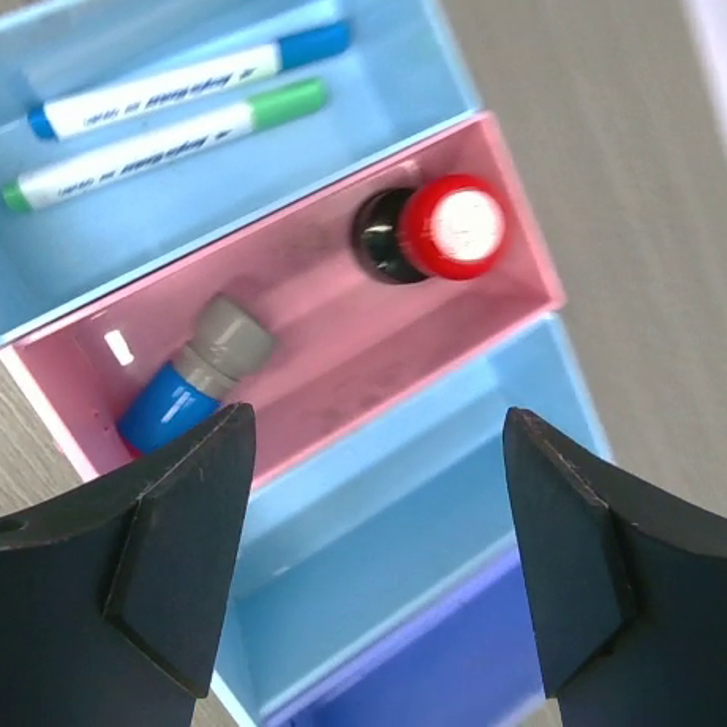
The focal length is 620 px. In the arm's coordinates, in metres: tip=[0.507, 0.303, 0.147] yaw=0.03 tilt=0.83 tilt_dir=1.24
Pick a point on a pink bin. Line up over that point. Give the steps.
Pink bin: pixel (324, 318)
Spot straight below the gripper: (276, 357)
Gap right in the picture ≈ 0.021 m
Gap up in the picture ≈ 0.015 m
Picture right, in the arm's axes = (cos(yaw), sin(yaw)) = (cos(0.03), sin(0.03)) = (1.000, 0.030)
Picture up, in the arm's axes = (-sin(yaw), cos(yaw)) = (-0.030, 1.000)
Move = gap right × picture right + gap up × picture up = 0.021 × (1.000, 0.030) + 0.015 × (-0.030, 1.000) = (0.021, 0.016) m
Target = tip + move = (0.507, 0.303) + (0.021, 0.016) = (0.528, 0.319) m
Length of the move = √(0.021² + 0.016²) = 0.026 m
Lined up to begin with (within 0.02 m)? 0.026 ≥ 0.02, so no
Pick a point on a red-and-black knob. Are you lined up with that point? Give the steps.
Red-and-black knob: pixel (436, 231)
Spot straight below the gripper: (276, 357)
Gap right in the picture ≈ 0.037 m
Gap up in the picture ≈ 0.049 m
Picture right, in the arm's axes = (cos(yaw), sin(yaw)) = (cos(0.03), sin(0.03)) = (1.000, 0.030)
Picture up, in the arm's axes = (-sin(yaw), cos(yaw)) = (-0.030, 1.000)
Move = gap right × picture right + gap up × picture up = 0.037 × (1.000, 0.030) + 0.049 × (-0.030, 1.000) = (0.036, 0.050) m
Target = tip + move = (0.507, 0.303) + (0.036, 0.050) = (0.543, 0.353) m
Length of the move = √(0.036² + 0.050²) = 0.062 m
Lined up (within 0.02 m)? 0.062 ≥ 0.02, so no
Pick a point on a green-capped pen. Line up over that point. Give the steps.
Green-capped pen: pixel (166, 146)
Spot straight below the gripper: (276, 357)
Gap right in the picture ≈ -0.043 m
Gap up in the picture ≈ 0.081 m
Picture right, in the arm's axes = (cos(yaw), sin(yaw)) = (cos(0.03), sin(0.03)) = (1.000, 0.030)
Picture up, in the arm's axes = (-sin(yaw), cos(yaw)) = (-0.030, 1.000)
Move = gap right × picture right + gap up × picture up = -0.043 × (1.000, 0.030) + 0.081 × (-0.030, 1.000) = (-0.045, 0.080) m
Target = tip + move = (0.507, 0.303) + (-0.045, 0.080) = (0.462, 0.383) m
Length of the move = √((-0.045)² + 0.080²) = 0.092 m
Lined up to begin with (within 0.02 m)? 0.092 ≥ 0.02, so no
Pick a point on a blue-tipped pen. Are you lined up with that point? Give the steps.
Blue-tipped pen: pixel (188, 84)
Spot straight below the gripper: (276, 357)
Gap right in the picture ≈ -0.034 m
Gap up in the picture ≈ 0.104 m
Picture right, in the arm's axes = (cos(yaw), sin(yaw)) = (cos(0.03), sin(0.03)) = (1.000, 0.030)
Picture up, in the arm's axes = (-sin(yaw), cos(yaw)) = (-0.030, 1.000)
Move = gap right × picture right + gap up × picture up = -0.034 × (1.000, 0.030) + 0.104 × (-0.030, 1.000) = (-0.037, 0.103) m
Target = tip + move = (0.507, 0.303) + (-0.037, 0.103) = (0.470, 0.406) m
Length of the move = √((-0.037)² + 0.103²) = 0.109 m
Lined up (within 0.02 m)? 0.109 ≥ 0.02, so no
